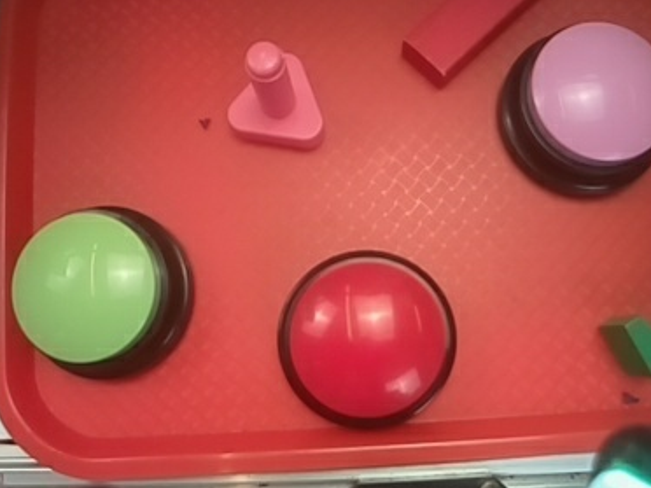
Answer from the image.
What's the camera's distance to the green button seen at (x=91, y=285)? In centimetres, please. A rough figure will do.
Answer:
27cm.
Guess how far point (x=51, y=139) is from the lens. In centimetres, please. A rough figure will do.
Answer:
32cm.
Quick one: depth of point (x=126, y=161)? In centimetres, please. A rough figure will do.
Answer:
32cm.
How far does the green button seen at (x=91, y=285) sit from point (x=583, y=280)? In centimetres, please. A rough figure will do.
Answer:
24cm.
Please tell me the depth of point (x=296, y=97) as seen from the camera. In centimetres, please. A rough figure will do.
Answer:
31cm.
what's the real distance point (x=412, y=126) to point (x=256, y=9)
In centimetres, please. A rough figure will do.
Answer:
11cm.
